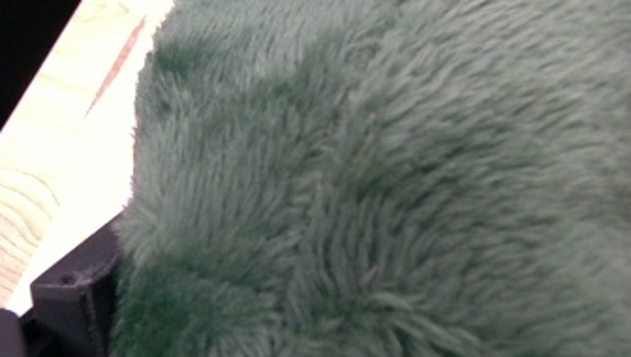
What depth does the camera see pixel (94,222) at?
About 10.6 inches
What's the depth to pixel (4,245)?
About 11.2 inches
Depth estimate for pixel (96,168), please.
About 11.2 inches
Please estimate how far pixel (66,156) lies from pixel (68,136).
About 0.7 inches
